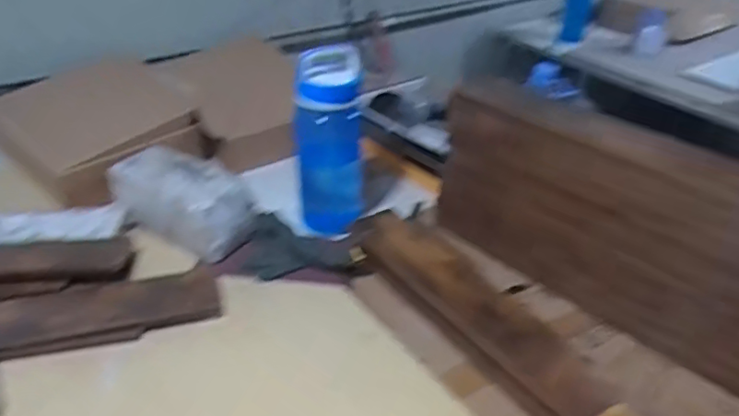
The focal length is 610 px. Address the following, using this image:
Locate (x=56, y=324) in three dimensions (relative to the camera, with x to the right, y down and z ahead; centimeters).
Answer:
(-39.6, 14.8, 77.2)

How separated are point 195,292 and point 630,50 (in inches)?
53.96

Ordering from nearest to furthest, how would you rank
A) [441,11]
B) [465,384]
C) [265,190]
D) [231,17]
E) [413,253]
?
[465,384] < [413,253] < [265,190] < [231,17] < [441,11]

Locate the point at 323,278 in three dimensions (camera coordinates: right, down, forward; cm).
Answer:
(-6.6, 10.2, 87.9)

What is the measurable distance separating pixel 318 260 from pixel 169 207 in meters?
0.230

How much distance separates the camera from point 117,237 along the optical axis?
35.60 inches

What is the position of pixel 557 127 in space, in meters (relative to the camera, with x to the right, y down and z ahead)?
(0.234, -0.100, 0.755)

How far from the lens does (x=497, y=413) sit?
68.1 centimetres

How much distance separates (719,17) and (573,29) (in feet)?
1.297

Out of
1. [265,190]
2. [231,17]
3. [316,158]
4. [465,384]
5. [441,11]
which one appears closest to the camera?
[465,384]

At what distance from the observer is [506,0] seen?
176.0cm

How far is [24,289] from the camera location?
80.8 centimetres

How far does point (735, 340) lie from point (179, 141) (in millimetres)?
884

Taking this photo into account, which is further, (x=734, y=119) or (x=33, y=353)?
(x=734, y=119)

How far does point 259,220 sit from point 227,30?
0.580 meters

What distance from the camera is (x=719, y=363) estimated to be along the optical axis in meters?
0.727

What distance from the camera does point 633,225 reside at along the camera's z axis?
755 mm

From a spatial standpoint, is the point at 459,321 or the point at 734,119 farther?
the point at 734,119

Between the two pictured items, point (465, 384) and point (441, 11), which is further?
point (441, 11)

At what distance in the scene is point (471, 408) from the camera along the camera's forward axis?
0.690m

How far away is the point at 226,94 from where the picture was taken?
54.33 inches

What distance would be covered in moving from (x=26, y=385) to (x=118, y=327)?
11.7 centimetres

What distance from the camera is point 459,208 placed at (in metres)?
0.964
